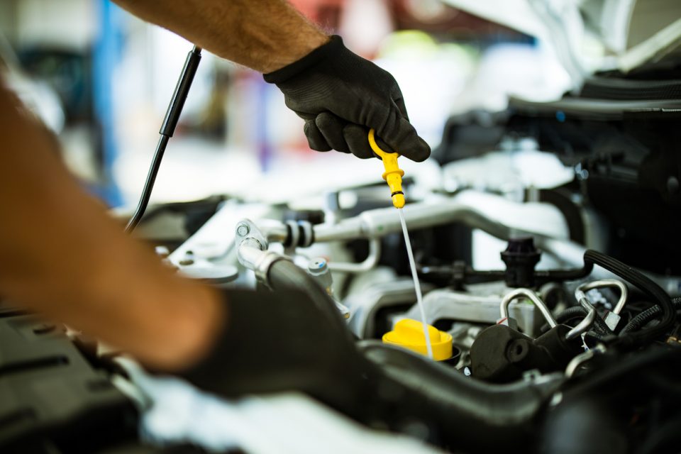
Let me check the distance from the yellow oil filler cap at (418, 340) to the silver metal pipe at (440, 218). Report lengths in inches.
15.6
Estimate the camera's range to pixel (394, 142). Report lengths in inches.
46.1
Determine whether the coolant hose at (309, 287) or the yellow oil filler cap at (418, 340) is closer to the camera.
coolant hose
